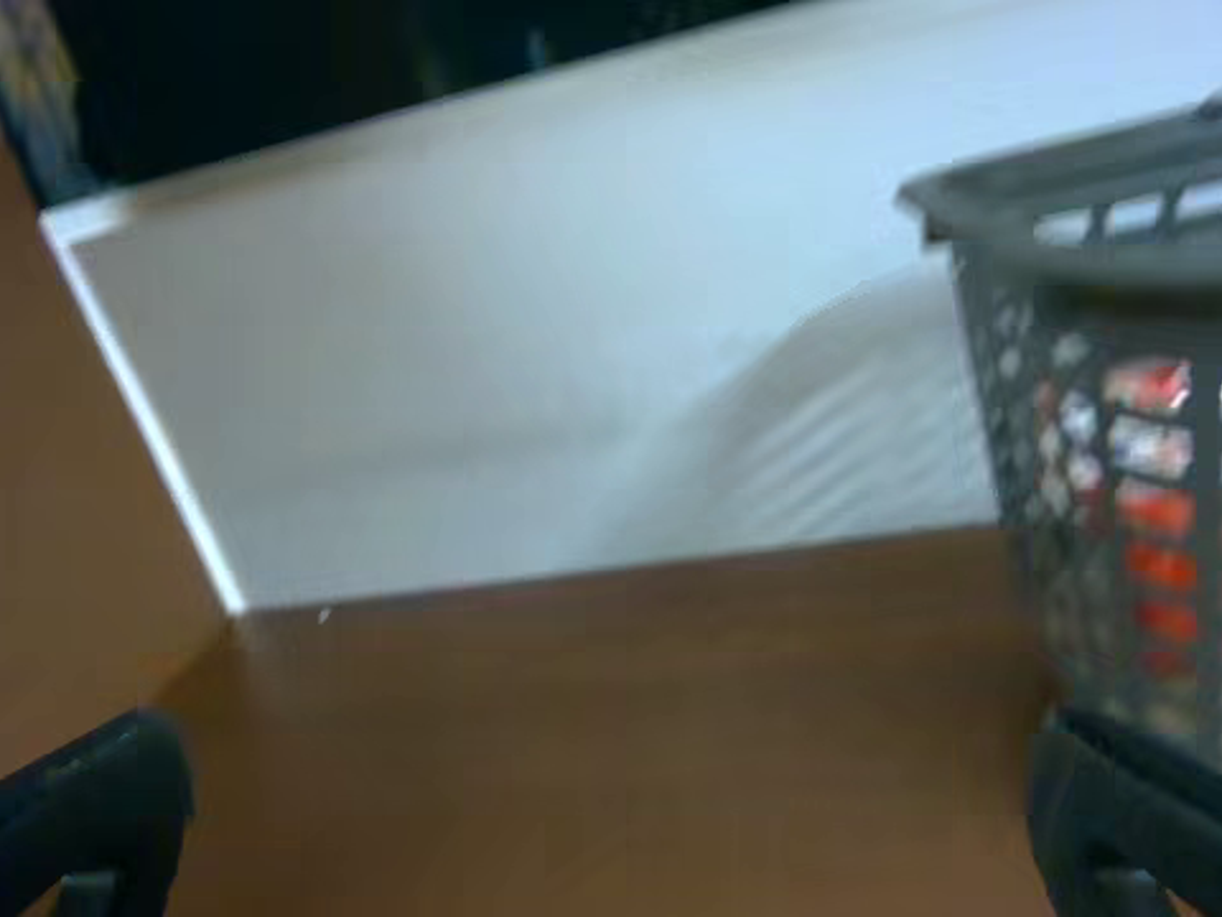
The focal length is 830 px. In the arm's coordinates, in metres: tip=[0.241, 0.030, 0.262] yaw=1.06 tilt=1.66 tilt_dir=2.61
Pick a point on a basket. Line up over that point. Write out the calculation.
Basket: at (1213, 294)
Going straight down, the gripper lands: below the image
Offset right in the image ≈ 0.148 m
Offset up in the image ≈ 0.127 m
Image right, in the arm's axes = (cos(yaw), sin(yaw)) = (cos(1.06), sin(1.06)) = (0.489, 0.872)
Image up, in the arm's axes = (-sin(yaw), cos(yaw)) = (-0.872, 0.489)
Move = offset right × image right + offset up × image up = 0.148 × (0.489, 0.872) + 0.127 × (-0.872, 0.489) = (-0.038, 0.191) m
Target = tip + move = (0.241, 0.030) + (-0.038, 0.191) = (0.203, 0.221) m
Length of the move = √((-0.038)² + 0.191²) = 0.195 m
Already lined up (within 0.02 m)? 0.195 ≥ 0.02, so no
